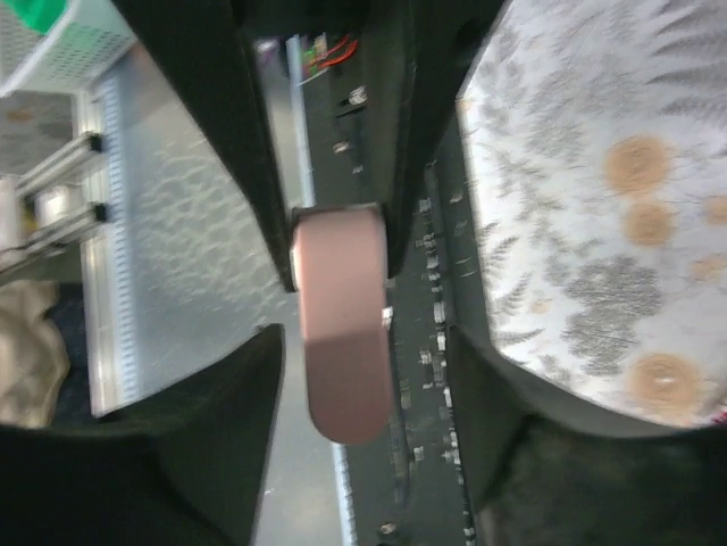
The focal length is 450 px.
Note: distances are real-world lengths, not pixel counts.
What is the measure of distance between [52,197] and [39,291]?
278mm

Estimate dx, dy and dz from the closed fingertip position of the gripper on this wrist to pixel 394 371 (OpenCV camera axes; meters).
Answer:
(0.025, 0.064, 0.248)

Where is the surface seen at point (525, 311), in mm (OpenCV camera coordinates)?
(120, 25, 338)

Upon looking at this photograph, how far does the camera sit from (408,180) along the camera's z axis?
0.374 feet

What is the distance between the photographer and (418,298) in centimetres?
38.6

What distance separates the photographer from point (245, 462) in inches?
4.49

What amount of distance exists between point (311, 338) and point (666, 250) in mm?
275

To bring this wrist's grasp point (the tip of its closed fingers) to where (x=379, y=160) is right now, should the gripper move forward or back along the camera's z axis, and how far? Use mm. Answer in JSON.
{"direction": "back", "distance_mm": 27}

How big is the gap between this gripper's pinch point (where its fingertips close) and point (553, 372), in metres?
0.231

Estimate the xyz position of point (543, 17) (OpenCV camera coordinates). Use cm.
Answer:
(13.2, -19.5, 33.0)

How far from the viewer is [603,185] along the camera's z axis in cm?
30.9

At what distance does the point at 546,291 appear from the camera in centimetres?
32.9

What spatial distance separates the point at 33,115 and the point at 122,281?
1.782 meters

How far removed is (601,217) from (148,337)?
1.860 ft

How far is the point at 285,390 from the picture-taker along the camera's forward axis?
18.39 inches

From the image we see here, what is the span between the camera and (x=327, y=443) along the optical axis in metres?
0.437

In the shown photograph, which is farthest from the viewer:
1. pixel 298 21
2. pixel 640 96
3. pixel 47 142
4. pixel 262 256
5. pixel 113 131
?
pixel 47 142

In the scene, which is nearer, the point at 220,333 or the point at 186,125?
the point at 220,333

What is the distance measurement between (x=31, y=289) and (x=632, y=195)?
3.536ft

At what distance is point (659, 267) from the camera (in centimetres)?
29.1

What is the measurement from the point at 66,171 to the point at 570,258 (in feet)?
2.515

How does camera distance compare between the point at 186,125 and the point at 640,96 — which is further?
the point at 186,125

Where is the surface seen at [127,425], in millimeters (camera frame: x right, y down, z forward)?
(-35, 22, 65)

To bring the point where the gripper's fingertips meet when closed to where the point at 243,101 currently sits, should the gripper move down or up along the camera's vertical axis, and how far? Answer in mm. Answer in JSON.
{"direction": "up", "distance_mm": 54}

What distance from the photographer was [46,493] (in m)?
0.049

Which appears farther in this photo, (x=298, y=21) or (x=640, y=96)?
(x=640, y=96)

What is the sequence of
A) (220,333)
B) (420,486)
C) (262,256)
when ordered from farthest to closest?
(220,333) → (262,256) → (420,486)
